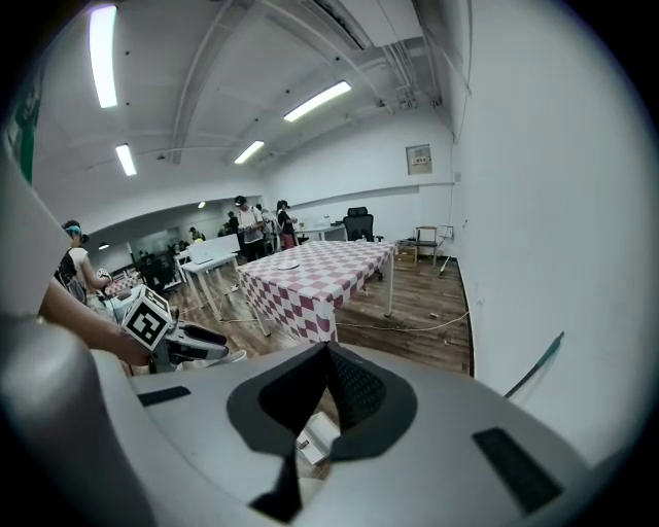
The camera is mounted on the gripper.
sensor-to-point (324, 269) distance = 91 centimetres
point (271, 150) → point (226, 191) length = 187 centimetres
point (205, 183) distance to camera = 341 centimetres
point (429, 229) or point (397, 238) in front = point (429, 229)
deeper of point (226, 191) and point (271, 150) = point (226, 191)
